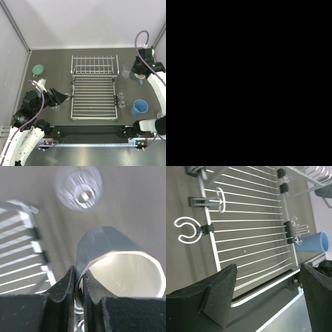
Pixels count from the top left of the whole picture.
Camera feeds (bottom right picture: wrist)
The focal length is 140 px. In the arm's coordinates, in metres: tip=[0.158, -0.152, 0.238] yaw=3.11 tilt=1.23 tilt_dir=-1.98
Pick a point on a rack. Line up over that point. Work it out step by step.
Rack: pixel (248, 235)
Where the gripper would land: (196, 271)
Error right in the picture ≈ 0.142 m
Error up in the picture ≈ 0.118 m
Picture right, in the arm's axes = (cos(yaw), sin(yaw)) = (cos(3.11), sin(3.11)) = (-1.000, 0.032)
Picture up, in the arm's axes = (-sin(yaw), cos(yaw)) = (-0.032, -1.000)
Move = error right × picture right + error up × picture up = 0.142 × (-1.000, 0.032) + 0.118 × (-0.032, -1.000) = (-0.146, -0.113) m
Target = tip + move = (0.158, -0.152) + (-0.146, -0.113) = (0.012, -0.265) m
Distance to move = √((-0.146)² + (-0.113)²) = 0.185 m
Lined up before moving (within 0.02 m)? 0.185 ≥ 0.02, so no
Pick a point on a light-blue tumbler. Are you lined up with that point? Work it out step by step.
Light-blue tumbler: pixel (312, 242)
Where the gripper would land: (196, 271)
Error right in the picture ≈ 0.403 m
Error up in the picture ≈ 0.128 m
Picture right, in the arm's axes = (cos(yaw), sin(yaw)) = (cos(3.11), sin(3.11)) = (-1.000, 0.032)
Picture up, in the arm's axes = (-sin(yaw), cos(yaw)) = (-0.032, -1.000)
Move = error right × picture right + error up × picture up = 0.403 × (-1.000, 0.032) + 0.128 × (-0.032, -1.000) = (-0.407, -0.115) m
Target = tip + move = (0.158, -0.152) + (-0.407, -0.115) = (-0.249, -0.267) m
Distance to move = √((-0.407)² + (-0.115)²) = 0.423 m
Lined up (within 0.02 m)? 0.423 ≥ 0.02, so no
